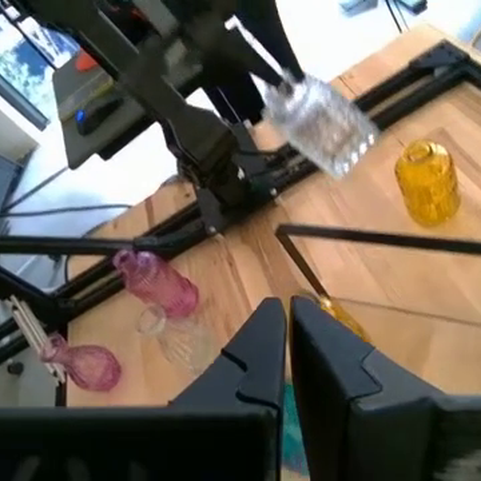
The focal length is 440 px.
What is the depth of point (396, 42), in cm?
71.6
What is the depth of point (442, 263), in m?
0.478
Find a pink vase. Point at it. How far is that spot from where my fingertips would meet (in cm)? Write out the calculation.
Where the fingertips would meet: pixel (285, 315), depth ≈ 10.9 cm
Pink vase: pixel (88, 361), depth ≈ 57.4 cm
Forward = object depth − fingertip depth = 57.4 − 10.9 = 46.5 cm
Right of the fingertips ≈ -21.5 cm
Down from the fingertips ≈ 14.0 cm
Straight-line distance = √(forward² + right² + down²) = √(46.5² + (-21.5)² + 14.0²) = 53.1 cm
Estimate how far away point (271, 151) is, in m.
0.684
